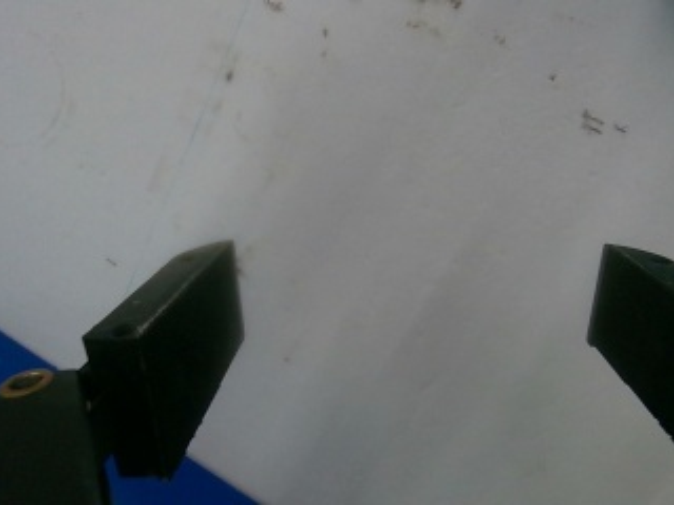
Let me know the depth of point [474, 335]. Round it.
17 cm.
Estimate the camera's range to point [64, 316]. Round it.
21 cm.
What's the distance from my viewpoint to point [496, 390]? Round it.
17 cm.
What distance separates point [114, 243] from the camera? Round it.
20 cm.
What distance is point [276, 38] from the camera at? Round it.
18 cm.
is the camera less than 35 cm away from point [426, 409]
Yes.
